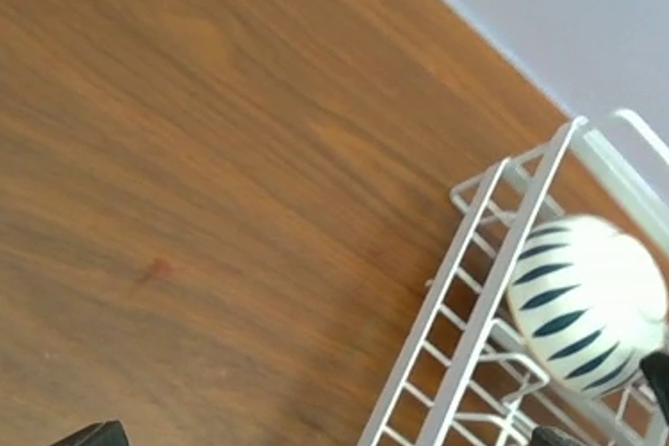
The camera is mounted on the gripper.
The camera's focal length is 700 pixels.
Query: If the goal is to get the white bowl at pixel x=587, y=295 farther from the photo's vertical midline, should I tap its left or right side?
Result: left
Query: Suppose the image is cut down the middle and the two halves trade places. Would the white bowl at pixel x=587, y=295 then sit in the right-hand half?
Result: no
